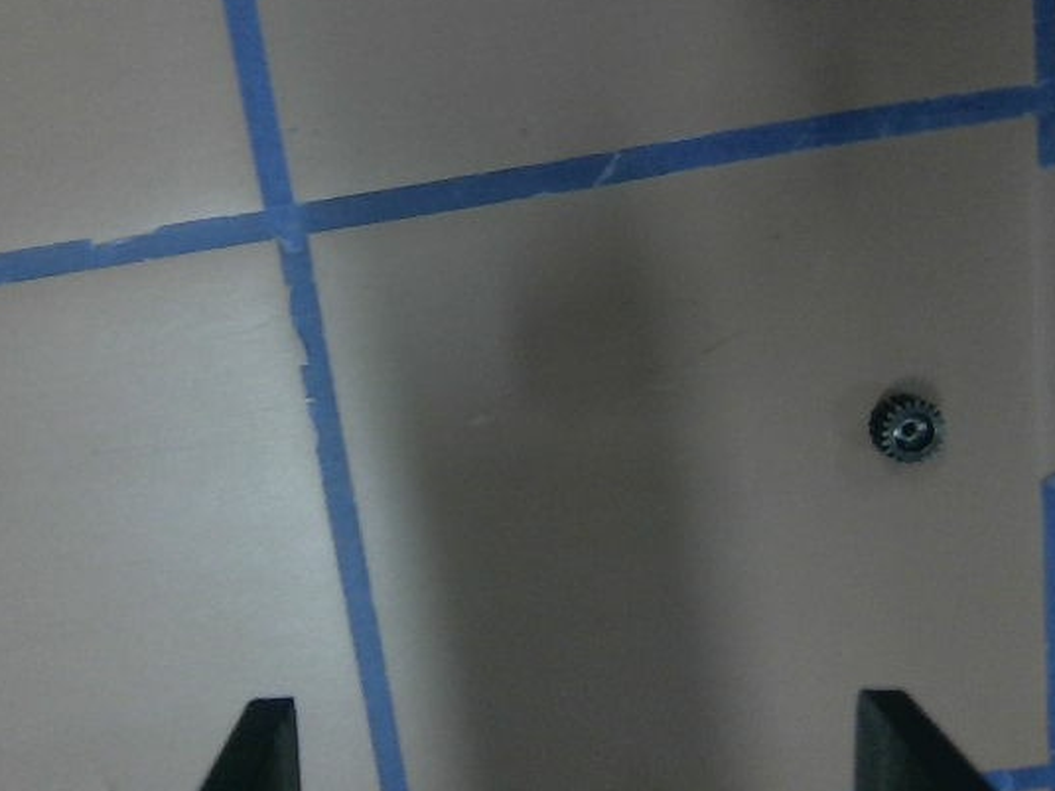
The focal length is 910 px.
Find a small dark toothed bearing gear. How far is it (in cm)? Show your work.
Location: (910, 429)
Endpoints: (870, 428), (943, 428)
Size in pixels = 943 − 870 = 73 px
True size ≈ 2.4 cm
Depth = focal length × true size / size in pixels = 910 × 2.4 / 73 = 29.9 cm
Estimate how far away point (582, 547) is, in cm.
31.5
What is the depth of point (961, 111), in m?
0.284
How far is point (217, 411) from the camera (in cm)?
30.5
